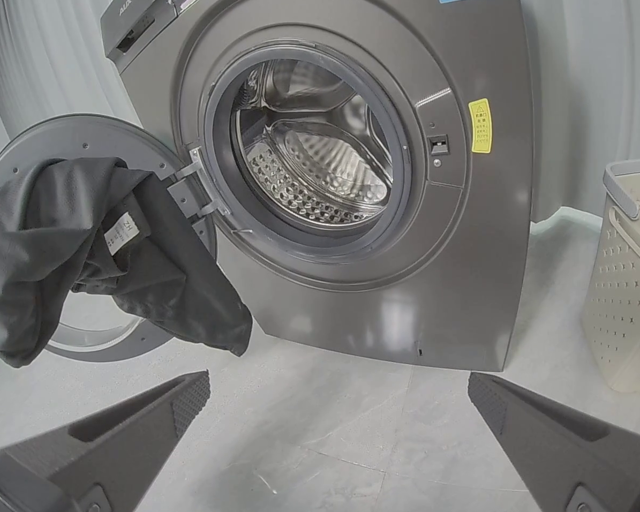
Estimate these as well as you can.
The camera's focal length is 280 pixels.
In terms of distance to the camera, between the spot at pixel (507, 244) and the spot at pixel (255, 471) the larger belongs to the spot at pixel (255, 471).
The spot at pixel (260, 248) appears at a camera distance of 0.530 m.
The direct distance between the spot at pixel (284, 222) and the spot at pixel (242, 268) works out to 0.147 m.
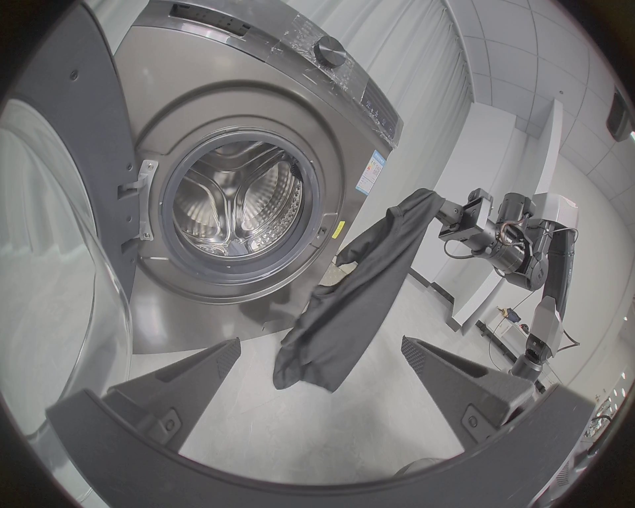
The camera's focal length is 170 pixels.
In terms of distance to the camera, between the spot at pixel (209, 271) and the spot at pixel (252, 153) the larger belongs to the spot at pixel (252, 153).
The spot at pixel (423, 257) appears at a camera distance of 2.258 m.
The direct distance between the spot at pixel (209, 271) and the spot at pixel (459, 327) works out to 2.097 m.
